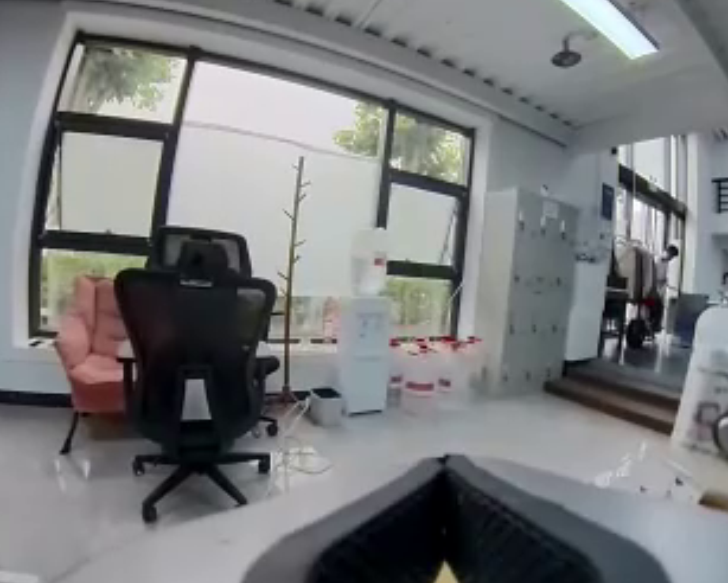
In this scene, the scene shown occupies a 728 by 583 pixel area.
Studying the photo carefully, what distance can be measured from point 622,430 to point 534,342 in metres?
1.091

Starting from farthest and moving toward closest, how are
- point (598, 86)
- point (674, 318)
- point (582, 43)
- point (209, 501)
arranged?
point (674, 318), point (598, 86), point (582, 43), point (209, 501)

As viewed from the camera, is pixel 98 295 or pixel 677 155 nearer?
pixel 98 295

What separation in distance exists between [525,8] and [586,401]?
314.9 centimetres

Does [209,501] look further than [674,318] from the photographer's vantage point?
No

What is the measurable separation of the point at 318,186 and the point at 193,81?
131.7cm

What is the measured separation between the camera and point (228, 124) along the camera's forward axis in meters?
2.659

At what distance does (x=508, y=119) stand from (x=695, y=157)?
3.649 metres

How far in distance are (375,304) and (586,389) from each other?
2053 mm

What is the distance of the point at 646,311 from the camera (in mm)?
4073

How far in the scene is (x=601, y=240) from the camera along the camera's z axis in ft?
12.104

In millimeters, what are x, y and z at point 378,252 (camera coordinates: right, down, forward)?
(95, -274, 2487)

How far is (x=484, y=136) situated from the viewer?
320.0 centimetres

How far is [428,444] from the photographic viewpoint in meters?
2.085

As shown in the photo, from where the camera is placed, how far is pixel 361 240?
2.493 m

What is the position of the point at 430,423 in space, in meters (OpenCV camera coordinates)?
(0.444, 0.929, 2.389)

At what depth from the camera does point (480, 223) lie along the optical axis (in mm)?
3253

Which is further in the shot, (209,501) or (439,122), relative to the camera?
(439,122)

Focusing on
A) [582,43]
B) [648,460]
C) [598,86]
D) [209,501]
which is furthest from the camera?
[598,86]

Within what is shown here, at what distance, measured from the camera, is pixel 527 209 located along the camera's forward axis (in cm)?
280.2

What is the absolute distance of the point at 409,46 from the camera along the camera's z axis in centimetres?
261.8

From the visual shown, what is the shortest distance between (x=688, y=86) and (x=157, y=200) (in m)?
4.410

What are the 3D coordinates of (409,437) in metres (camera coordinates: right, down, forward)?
(0.265, 0.930, 2.169)
